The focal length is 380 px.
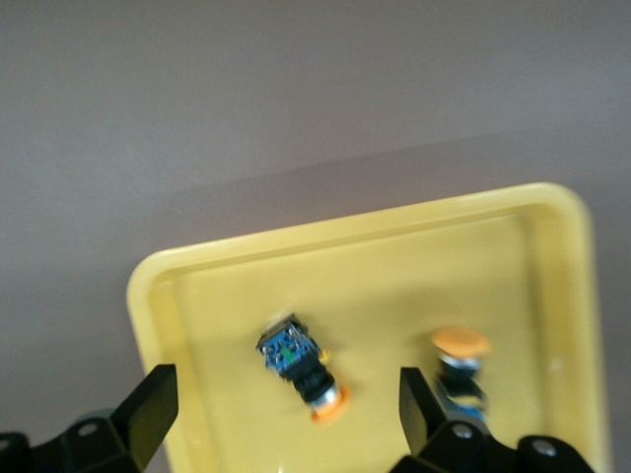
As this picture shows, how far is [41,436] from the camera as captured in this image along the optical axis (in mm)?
319

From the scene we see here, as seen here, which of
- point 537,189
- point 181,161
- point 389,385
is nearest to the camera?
point 537,189

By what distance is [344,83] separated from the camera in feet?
0.924

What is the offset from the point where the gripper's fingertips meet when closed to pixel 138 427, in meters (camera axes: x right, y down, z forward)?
(-0.045, -0.001, -0.047)

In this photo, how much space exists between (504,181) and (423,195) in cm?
6.3

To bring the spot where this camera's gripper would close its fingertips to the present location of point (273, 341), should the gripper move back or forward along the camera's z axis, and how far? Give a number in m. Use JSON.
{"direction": "forward", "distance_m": 0.118}

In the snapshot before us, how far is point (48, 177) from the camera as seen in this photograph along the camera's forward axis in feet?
0.951

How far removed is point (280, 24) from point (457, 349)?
0.900 ft

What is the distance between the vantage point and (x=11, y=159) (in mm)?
288

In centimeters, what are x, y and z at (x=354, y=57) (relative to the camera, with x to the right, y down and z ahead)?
(2.7, -13.3, 27.9)

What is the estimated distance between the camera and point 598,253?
30.0 cm

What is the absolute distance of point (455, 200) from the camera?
0.863 feet

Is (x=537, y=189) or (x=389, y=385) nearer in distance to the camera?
(x=537, y=189)

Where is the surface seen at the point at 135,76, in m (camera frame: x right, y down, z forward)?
(-0.135, -0.120, 0.280)

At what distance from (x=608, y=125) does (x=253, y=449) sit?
384 mm

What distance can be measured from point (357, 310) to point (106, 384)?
216mm

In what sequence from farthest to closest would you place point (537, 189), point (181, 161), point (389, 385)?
point (389, 385) → point (181, 161) → point (537, 189)

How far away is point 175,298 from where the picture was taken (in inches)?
11.70

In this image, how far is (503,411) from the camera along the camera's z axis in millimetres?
319

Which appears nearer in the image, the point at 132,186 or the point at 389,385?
the point at 132,186

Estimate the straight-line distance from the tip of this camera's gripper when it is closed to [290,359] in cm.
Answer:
12.1

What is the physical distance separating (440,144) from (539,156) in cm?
7.8

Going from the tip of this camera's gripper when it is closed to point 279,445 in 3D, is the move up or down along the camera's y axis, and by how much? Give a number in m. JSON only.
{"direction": "down", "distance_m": 0.117}

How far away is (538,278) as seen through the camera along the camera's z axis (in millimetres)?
300

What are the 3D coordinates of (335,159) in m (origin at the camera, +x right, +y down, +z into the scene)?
(0.013, -0.060, 0.289)

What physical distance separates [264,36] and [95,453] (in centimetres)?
27.2
